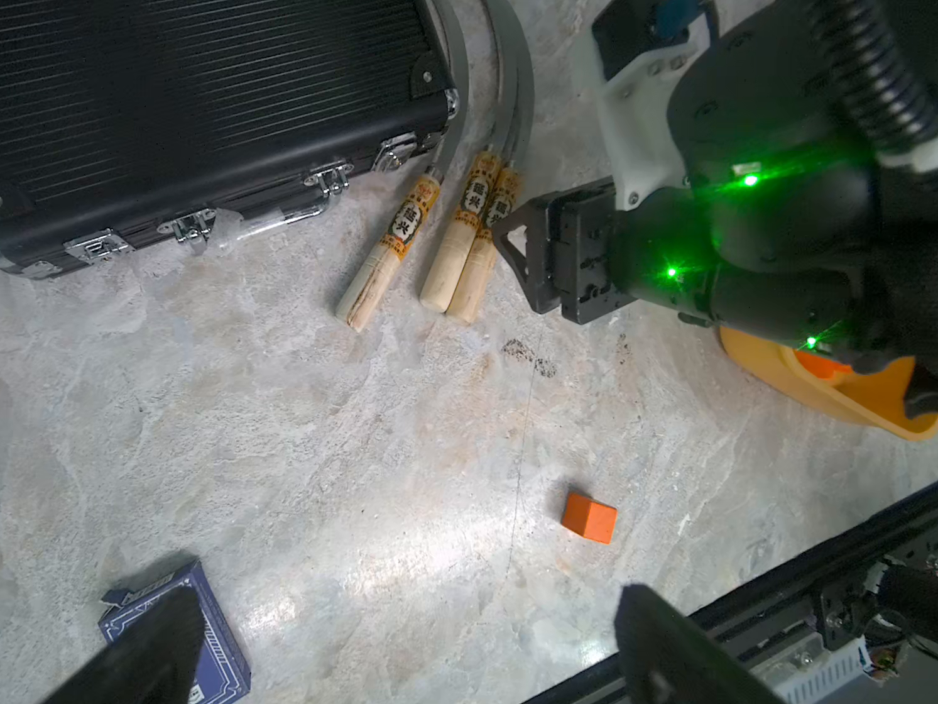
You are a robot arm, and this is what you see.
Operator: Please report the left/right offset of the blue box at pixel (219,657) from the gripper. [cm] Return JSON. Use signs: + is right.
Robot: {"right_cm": -12.7}
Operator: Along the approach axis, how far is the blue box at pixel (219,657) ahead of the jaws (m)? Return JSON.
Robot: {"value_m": 0.108}
